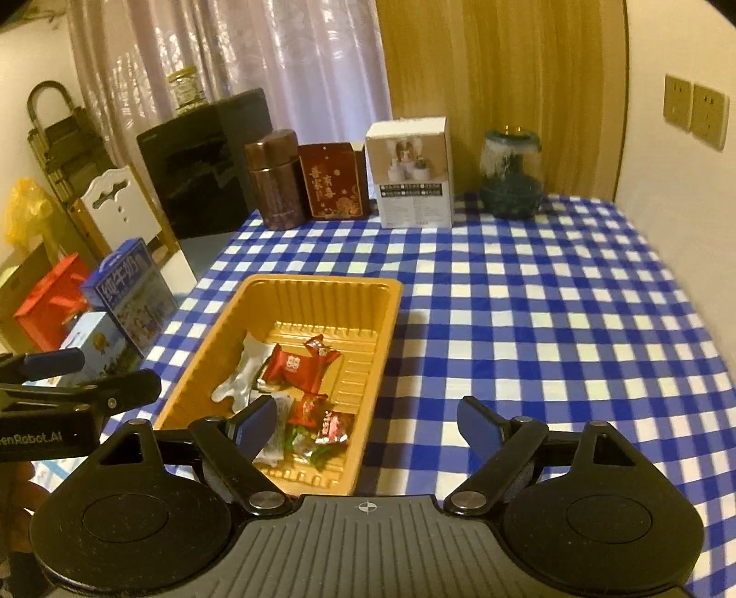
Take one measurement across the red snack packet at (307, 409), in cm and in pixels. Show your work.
True size ≈ 3.7 cm
Opposite edges: (302, 426), (312, 393)
Apparent size = √((312 − 302)² + (426 − 393)²) = 34 px
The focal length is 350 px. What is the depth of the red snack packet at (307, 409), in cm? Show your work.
Depth = focal length × true size ÷ apparent size = 350 × 3.7 ÷ 34 = 38.1 cm
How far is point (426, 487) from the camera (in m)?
0.29
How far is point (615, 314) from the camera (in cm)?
39.5
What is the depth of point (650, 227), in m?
0.49
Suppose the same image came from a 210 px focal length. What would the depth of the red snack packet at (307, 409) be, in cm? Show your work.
Depth = focal length × true size ÷ apparent size = 210 × 3.7 ÷ 34 = 22.9 cm
